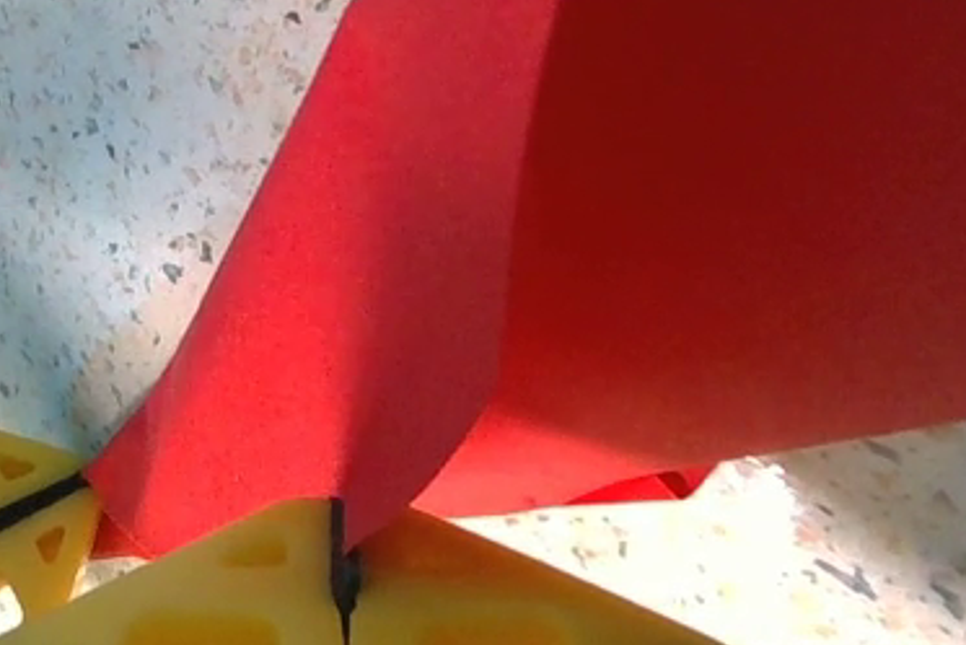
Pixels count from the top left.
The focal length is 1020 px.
the red paper at x=726, y=130 in-plane fingertip correction (mm): right by 24, then up by 46
